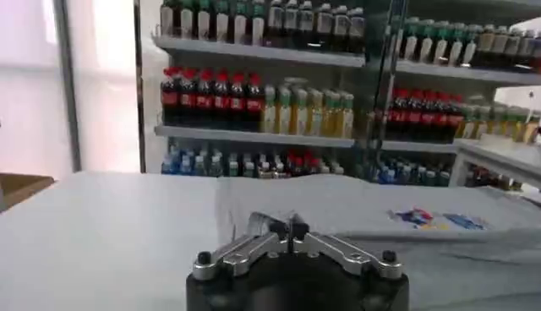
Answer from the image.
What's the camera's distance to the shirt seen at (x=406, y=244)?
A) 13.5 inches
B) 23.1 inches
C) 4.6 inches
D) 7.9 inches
A)
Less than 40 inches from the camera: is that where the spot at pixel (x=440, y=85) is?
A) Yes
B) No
B)
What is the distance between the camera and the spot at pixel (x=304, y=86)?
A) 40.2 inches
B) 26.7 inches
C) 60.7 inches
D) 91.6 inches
C)
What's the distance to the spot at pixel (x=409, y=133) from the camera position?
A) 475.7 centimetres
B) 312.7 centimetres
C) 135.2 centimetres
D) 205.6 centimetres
C)
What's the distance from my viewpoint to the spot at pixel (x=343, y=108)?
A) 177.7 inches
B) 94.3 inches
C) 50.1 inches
C)
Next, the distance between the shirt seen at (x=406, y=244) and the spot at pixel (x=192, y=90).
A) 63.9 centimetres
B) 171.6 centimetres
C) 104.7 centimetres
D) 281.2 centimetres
C)
